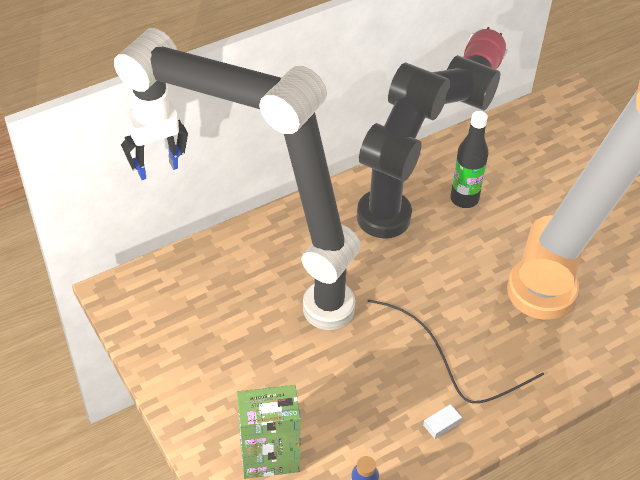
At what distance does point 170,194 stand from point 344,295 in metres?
0.48

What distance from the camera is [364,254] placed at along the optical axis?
217.0 centimetres

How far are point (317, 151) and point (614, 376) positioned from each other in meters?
0.70

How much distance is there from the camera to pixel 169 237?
7.854 ft

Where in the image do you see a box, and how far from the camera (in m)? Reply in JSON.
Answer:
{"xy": [269, 431], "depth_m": 1.745}

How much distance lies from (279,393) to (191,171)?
68.3cm

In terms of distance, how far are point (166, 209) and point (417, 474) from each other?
813 millimetres

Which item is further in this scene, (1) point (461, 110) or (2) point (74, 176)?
(1) point (461, 110)

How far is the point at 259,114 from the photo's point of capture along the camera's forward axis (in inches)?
89.33

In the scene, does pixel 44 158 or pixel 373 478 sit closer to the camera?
pixel 373 478

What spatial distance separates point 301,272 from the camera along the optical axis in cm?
213.8

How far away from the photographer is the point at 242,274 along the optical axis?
2132 mm

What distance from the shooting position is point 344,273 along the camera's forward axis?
1.97 metres

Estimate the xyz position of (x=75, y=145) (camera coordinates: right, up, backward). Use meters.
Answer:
(-0.458, 0.177, -2.059)

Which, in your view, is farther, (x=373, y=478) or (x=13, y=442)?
(x=13, y=442)

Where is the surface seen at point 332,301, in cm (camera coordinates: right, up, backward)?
(2.3, -11.3, -201.4)

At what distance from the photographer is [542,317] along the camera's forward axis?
2070mm

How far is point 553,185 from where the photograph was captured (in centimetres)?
229.8

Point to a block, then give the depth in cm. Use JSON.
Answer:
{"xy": [442, 421], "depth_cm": 191.1}
